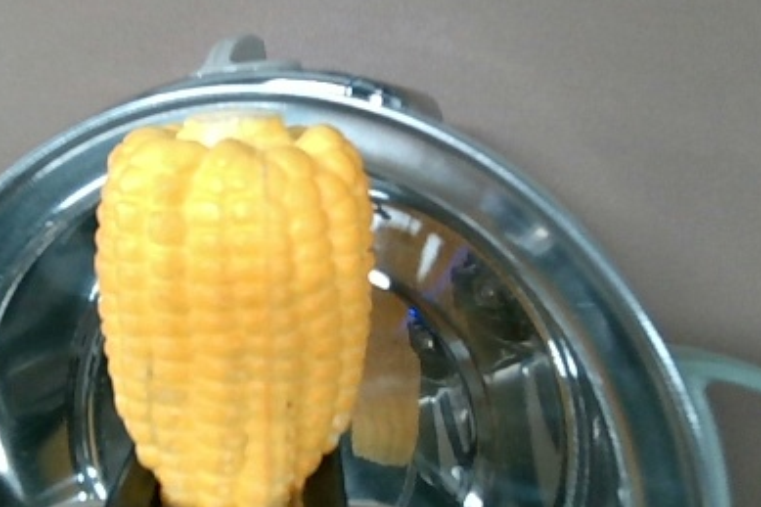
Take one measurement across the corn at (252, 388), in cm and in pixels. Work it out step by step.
Physical size ≈ 4.0 cm
Opposite edges: (114, 388), (357, 388)
Size in the image = 357 − 114 = 243 px
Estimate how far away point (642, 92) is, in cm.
30.3
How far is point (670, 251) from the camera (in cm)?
30.0
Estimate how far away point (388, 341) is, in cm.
27.6
